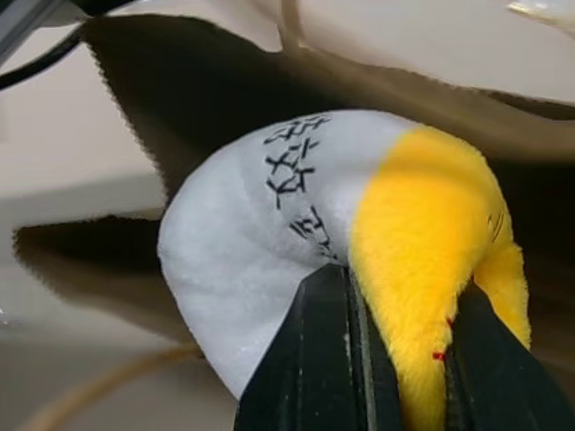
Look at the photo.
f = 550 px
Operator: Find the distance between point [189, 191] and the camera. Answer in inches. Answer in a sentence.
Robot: The distance from the camera to point [189, 191] is 4.7in.
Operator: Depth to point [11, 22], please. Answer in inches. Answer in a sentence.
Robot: Point [11, 22] sits 4.3in from the camera.
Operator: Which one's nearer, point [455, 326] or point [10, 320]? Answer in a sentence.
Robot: Between point [455, 326] and point [10, 320], the one more in the foreground is point [455, 326].
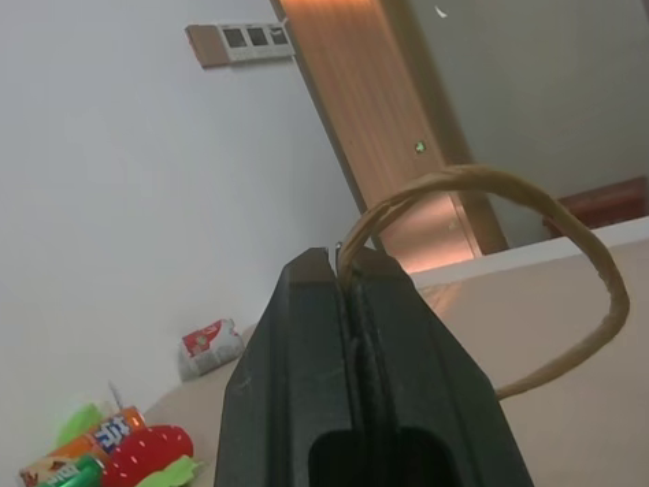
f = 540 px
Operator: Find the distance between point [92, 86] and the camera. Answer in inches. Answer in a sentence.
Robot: The distance from the camera to point [92, 86] is 32.4in.
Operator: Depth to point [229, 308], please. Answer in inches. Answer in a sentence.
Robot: Point [229, 308] sits 36.7in from the camera.
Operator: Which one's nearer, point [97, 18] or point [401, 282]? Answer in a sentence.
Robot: Between point [97, 18] and point [401, 282], the one more in the foreground is point [401, 282].
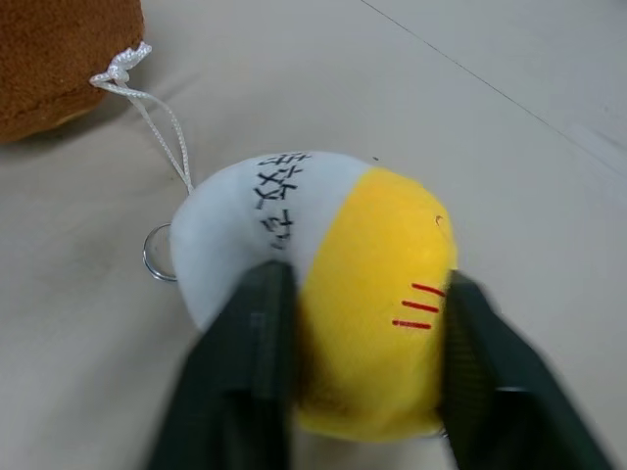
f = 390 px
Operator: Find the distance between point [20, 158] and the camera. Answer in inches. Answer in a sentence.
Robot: The distance from the camera to point [20, 158] is 4.8in.
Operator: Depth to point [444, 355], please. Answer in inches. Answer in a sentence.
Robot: Point [444, 355] sits 2.9in from the camera.
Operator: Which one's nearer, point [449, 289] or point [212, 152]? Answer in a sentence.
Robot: Between point [449, 289] and point [212, 152], the one more in the foreground is point [449, 289].
